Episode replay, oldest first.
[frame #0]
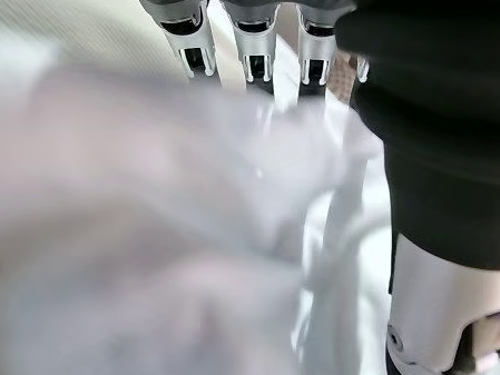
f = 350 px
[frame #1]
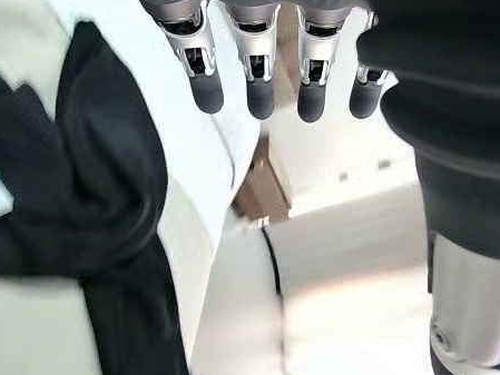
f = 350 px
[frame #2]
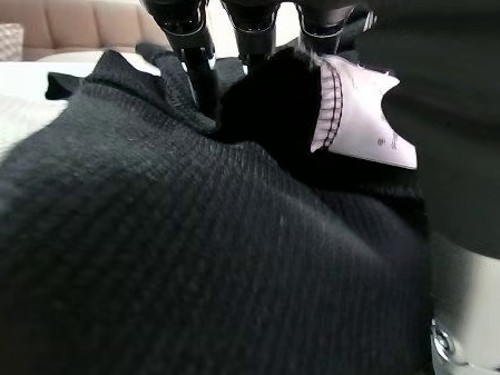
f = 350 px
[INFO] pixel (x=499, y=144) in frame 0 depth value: 4.6 centimetres
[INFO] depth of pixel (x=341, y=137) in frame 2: 10.8 centimetres
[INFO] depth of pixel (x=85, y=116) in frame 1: 42.7 centimetres
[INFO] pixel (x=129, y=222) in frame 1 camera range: 40.2 centimetres
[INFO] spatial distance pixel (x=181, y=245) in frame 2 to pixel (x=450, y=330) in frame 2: 5.7 centimetres
